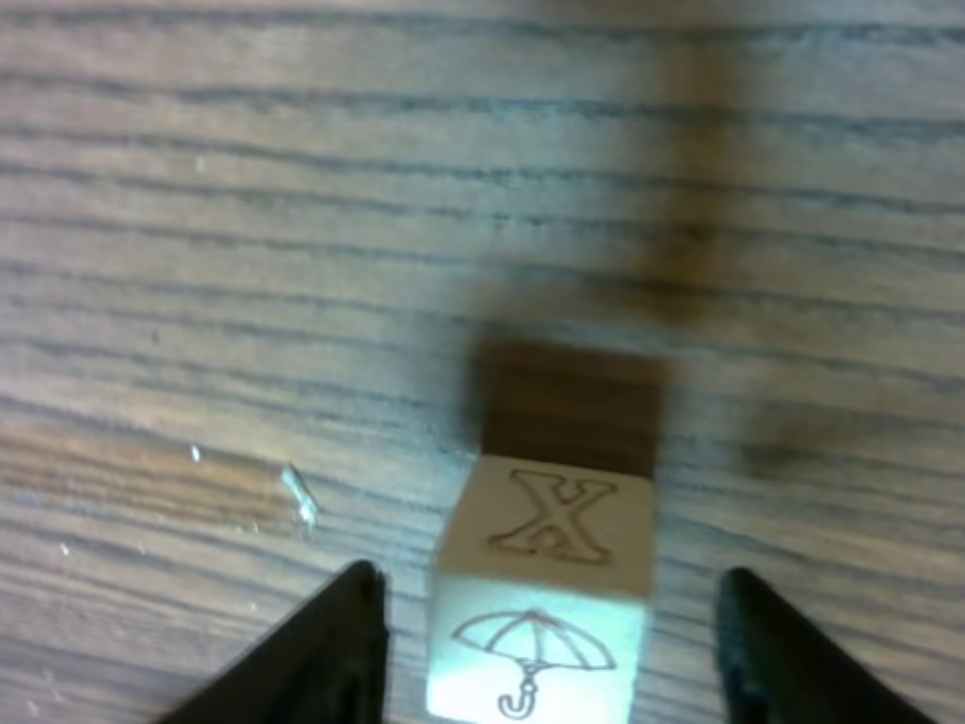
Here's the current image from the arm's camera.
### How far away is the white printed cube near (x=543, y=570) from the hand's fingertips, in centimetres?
1.0

